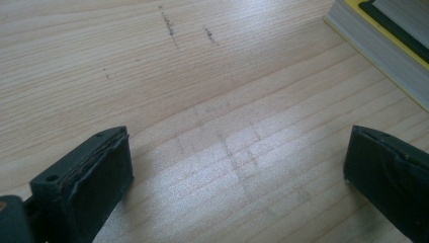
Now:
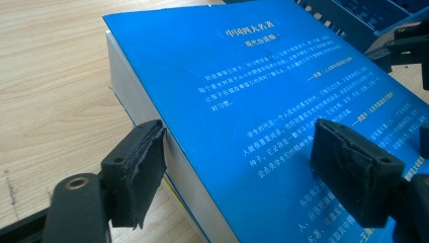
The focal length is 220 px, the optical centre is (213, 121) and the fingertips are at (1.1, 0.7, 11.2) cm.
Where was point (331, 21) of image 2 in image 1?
out of view
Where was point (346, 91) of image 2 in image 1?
out of view
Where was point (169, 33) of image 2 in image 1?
out of view
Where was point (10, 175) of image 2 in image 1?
[165, 10]
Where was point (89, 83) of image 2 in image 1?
out of view
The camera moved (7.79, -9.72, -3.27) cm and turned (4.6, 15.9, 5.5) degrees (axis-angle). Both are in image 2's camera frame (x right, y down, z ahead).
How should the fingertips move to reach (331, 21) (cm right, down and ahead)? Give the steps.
In image 1: out of view, so can't triangulate
Estimated depth ≈ 23.6 cm
Right of the camera ≈ 12.8 cm
Down from the camera ≈ -10.8 cm
From the fingertips = (right, down, depth) - fingertips = (12.8, -10.8, 23.6) - (1.1, 0.7, 11.2) = (11.7, -11.5, 12.4) cm
Would closing now pinch that exact spot? no
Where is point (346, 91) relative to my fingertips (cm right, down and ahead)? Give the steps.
In image 1: out of view, so can't triangulate
Estimated depth ≈ 13.6 cm
Right of the camera = (x - centre x) · depth / focal length = (346 - 213) · 13.6 / 220 = 8.2 cm
Down from the camera = (y - centre y) · depth / focal length = (91 - 121) · 13.6 / 220 = -1.9 cm
From the fingertips = (right, down, depth) - fingertips = (8.2, -1.9, 13.6) - (1.1, 0.7, 11.2) = (7.1, -2.6, 2.4) cm
Would closing now pinch that exact spot? no
